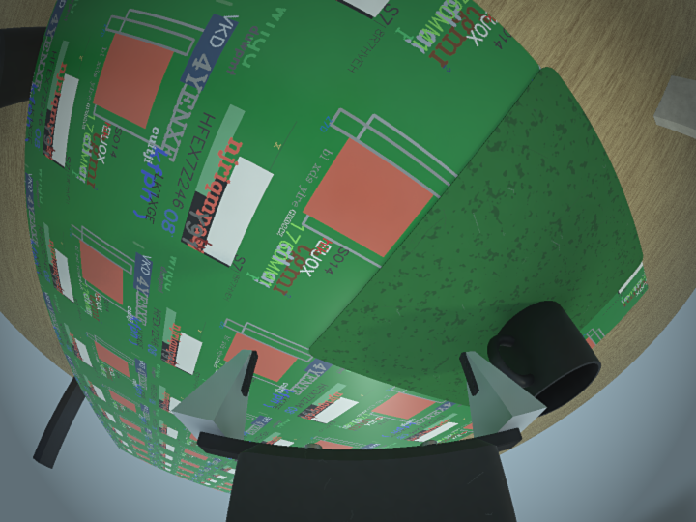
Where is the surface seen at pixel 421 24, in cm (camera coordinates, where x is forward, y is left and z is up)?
(10.3, -3.9, 12.4)

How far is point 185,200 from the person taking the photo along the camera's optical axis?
0.512 feet

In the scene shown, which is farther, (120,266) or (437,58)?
(120,266)

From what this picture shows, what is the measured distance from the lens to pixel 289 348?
0.231 m

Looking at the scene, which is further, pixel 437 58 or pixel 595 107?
pixel 595 107

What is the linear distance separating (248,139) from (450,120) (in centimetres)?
11.4

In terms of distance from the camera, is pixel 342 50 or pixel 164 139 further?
pixel 164 139

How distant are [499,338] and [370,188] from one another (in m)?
0.157

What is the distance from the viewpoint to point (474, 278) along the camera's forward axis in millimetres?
189

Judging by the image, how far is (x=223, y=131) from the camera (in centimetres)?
13.4

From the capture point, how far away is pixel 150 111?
0.400ft

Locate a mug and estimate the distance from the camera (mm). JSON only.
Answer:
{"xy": [544, 355], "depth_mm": 167}

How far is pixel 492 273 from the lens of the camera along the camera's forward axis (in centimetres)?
18.7

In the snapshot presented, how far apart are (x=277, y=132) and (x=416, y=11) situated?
0.103 meters

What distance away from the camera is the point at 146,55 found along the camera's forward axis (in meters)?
0.101

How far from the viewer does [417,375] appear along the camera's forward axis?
255 millimetres

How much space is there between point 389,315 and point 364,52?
17.9 cm

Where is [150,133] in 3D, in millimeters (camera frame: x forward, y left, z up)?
(130, 126, 81)
